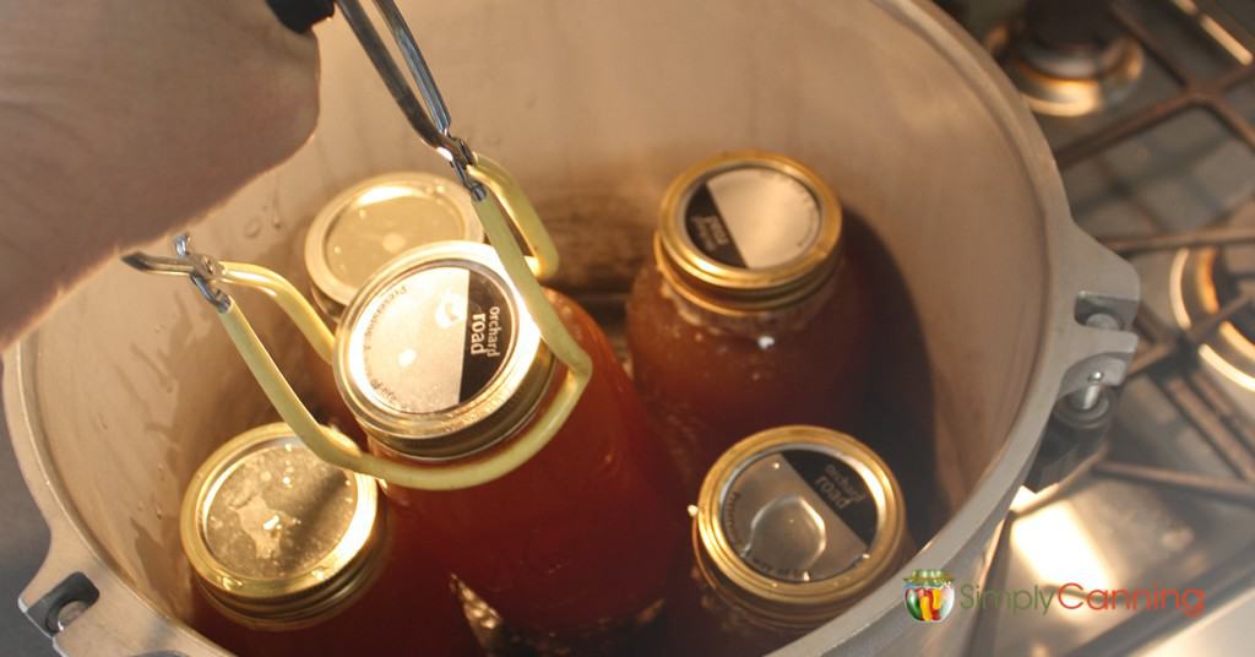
The jar filled with orange broth at [482, 401] — depth?
=> 51.8 cm
Judging by the image, how wide do you think the gold canning lid at [441, 354] is?
=> 7.2 cm
From this photo, how wide is the jar filled with orange broth at [482, 401]?
=> 9.1 cm
Compute the depth of the gold canning lid at [441, 354] in camera coordinates.
=> 54.1 cm
Give an estimate of the distance between the jar filled with orange broth at [482, 401] and the gold canning lid at [441, 354].
=> 3.1 cm
